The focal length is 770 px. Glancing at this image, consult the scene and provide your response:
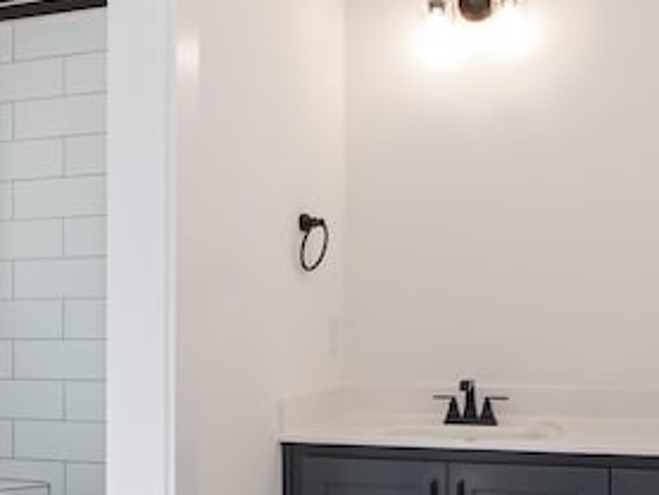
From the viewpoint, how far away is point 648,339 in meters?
2.34

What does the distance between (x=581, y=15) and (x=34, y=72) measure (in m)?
1.83

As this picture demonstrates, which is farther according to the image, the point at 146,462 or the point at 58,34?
the point at 58,34

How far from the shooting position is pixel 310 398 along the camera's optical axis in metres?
2.27

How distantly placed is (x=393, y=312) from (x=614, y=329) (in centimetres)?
71

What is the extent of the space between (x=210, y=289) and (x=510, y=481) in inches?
35.2

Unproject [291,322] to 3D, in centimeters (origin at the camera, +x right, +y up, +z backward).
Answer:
(-11, -22, -220)

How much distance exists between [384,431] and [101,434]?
992 mm

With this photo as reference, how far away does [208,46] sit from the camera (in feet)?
5.78

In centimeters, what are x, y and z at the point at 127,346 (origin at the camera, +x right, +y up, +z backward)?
(-40, -20, -156)

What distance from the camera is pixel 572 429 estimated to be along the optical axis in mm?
2249

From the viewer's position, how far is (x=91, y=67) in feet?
8.74

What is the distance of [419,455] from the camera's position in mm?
1957

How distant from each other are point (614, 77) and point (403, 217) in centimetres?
79

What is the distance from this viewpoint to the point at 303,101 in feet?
7.68

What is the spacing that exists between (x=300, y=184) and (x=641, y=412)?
4.10ft

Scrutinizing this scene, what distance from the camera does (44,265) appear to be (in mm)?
2738

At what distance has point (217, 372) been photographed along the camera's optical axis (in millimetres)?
1718

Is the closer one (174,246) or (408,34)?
(174,246)

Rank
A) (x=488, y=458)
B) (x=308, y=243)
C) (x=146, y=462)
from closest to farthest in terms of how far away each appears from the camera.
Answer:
1. (x=146, y=462)
2. (x=488, y=458)
3. (x=308, y=243)

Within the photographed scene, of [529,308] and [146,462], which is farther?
[529,308]

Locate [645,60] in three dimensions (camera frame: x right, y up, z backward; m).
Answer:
(0.98, 0.57, -2.43)

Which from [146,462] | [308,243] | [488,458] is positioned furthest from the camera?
[308,243]
